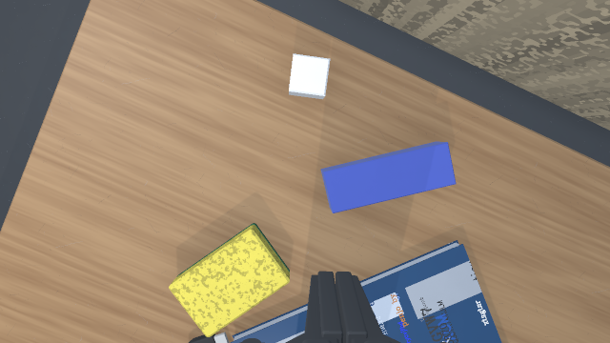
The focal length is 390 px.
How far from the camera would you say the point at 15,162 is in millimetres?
1016

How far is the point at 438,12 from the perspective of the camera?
2.722ft

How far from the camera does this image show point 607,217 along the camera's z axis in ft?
1.219

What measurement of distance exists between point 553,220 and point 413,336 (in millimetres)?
175

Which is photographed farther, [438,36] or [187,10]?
[438,36]

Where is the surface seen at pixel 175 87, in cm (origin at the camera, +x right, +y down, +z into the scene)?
(-11.6, -7.6, 34.6)

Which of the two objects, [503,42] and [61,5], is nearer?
[503,42]

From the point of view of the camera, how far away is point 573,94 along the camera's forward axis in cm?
93.8

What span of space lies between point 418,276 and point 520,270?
0.345ft

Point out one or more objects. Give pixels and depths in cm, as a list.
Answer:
- block (388,176): 33.0 cm
- sponge (231,280): 33.7 cm

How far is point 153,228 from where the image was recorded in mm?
358

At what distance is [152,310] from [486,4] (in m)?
0.742

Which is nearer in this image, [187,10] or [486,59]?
[187,10]

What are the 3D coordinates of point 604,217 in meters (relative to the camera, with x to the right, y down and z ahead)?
(0.289, 0.045, 0.371)

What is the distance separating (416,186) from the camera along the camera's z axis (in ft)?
1.087

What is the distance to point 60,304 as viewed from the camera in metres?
0.362

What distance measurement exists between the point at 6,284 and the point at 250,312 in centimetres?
22.8

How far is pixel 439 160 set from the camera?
1.083ft
